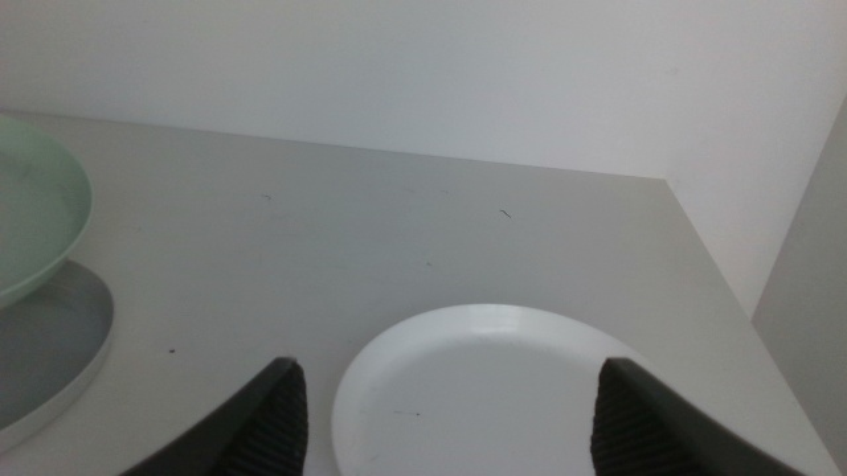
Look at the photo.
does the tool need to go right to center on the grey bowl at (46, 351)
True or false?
False.
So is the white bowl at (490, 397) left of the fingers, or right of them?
From what I can see, right.
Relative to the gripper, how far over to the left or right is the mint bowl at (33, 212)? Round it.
Close to 28 cm to the left.
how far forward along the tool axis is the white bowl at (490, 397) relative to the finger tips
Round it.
Estimated 19 cm.
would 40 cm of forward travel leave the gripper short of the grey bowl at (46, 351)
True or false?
False.
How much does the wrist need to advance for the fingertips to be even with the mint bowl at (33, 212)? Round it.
Approx. 30 cm.
